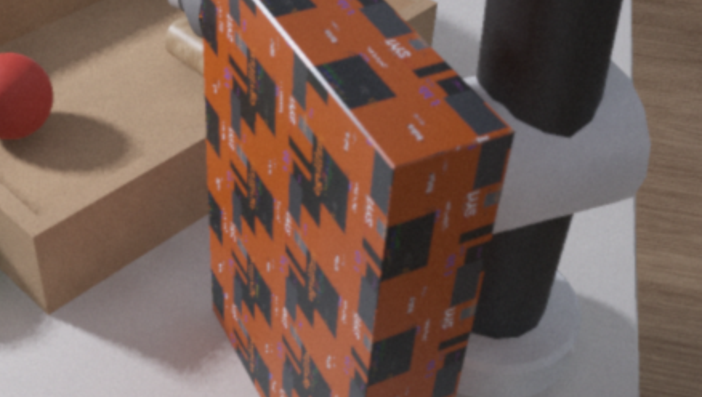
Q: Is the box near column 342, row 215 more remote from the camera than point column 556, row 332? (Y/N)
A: N
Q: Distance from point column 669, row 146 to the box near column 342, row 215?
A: 165.9 cm
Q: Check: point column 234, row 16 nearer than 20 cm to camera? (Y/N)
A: N
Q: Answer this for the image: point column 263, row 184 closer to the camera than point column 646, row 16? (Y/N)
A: Y
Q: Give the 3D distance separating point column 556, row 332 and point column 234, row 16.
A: 30.4 cm
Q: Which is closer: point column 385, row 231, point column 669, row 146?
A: Point column 385, row 231
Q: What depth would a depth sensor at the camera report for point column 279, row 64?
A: 45.4 cm
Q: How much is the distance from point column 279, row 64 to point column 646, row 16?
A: 200.6 cm
